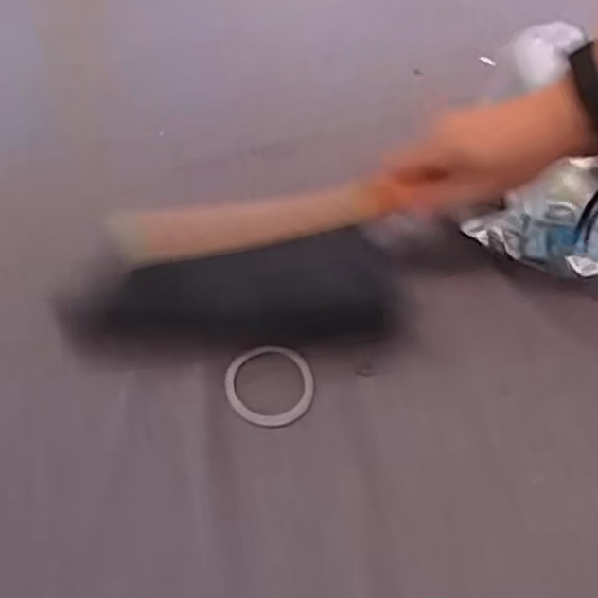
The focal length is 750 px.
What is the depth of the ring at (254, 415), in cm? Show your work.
Edge pixels: (224, 387), (315, 387)
Real size: about 5.9 cm
Apparent size = 315 - 224 = 91 px
Depth = focal length * real size / apparent size = 750 * 5.9 / 91 = 48.6 cm
